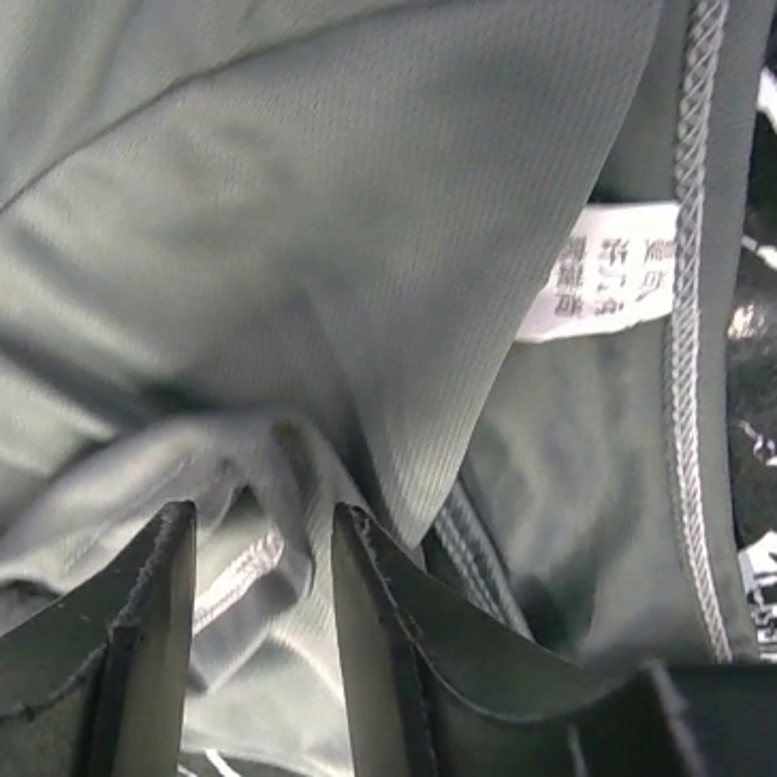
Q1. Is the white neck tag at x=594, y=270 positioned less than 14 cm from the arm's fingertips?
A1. yes

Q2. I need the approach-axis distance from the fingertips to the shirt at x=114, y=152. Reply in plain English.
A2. The shirt at x=114, y=152 is 5.2 cm ahead.

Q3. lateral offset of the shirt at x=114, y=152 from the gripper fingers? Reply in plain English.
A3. Close to 2.6 cm left.

